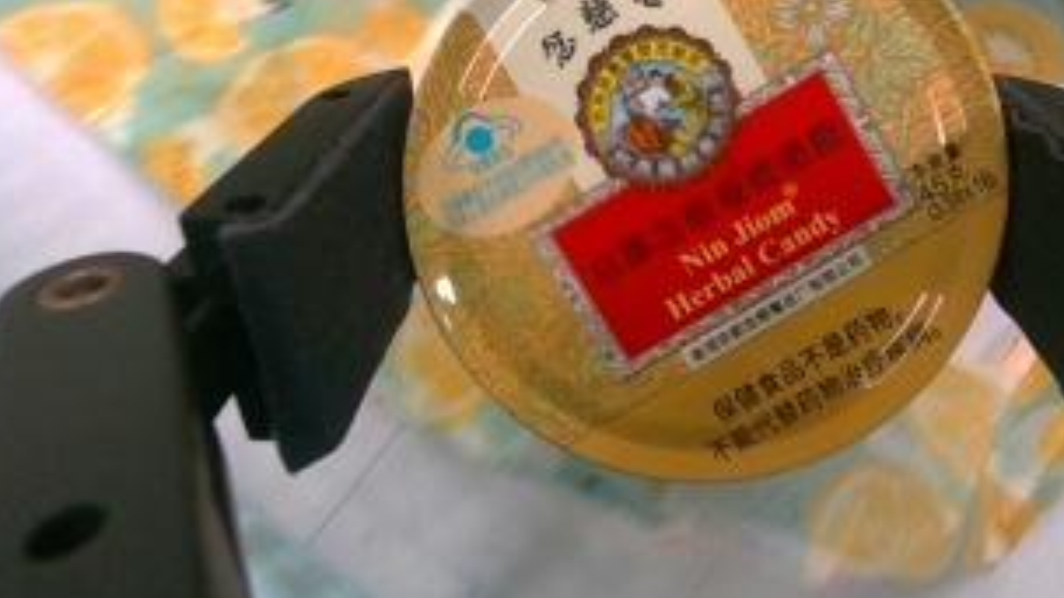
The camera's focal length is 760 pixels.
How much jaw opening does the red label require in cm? I'd put it at 1.3 centimeters.
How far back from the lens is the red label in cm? 7.9 centimeters or so.
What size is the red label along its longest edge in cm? Probably 3.2 centimeters.
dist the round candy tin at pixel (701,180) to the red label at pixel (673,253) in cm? Roughly 0.8 centimeters in a straight line.
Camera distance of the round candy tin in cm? It's about 7.8 centimeters away.
